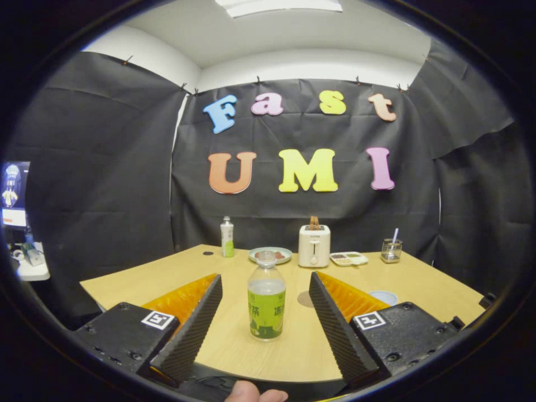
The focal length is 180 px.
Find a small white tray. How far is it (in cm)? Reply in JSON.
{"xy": [349, 258], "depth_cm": 68.4}
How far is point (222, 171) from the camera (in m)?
1.06
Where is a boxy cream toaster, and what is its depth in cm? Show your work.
Pixel: (314, 245)
Edges: (298, 245), (330, 245)
Size in pixels = 330 - 298 = 32 px
Actual size ≈ 12.1 cm
Depth = focal length × actual size / size in pixels = 180 × 12.1 / 32 = 68.1 cm
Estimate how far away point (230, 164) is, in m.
1.06
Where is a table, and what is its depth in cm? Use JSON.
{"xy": [175, 268], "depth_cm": 54.6}
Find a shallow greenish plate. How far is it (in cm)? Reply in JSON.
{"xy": [270, 254], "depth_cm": 24.4}
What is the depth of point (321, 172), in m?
0.98
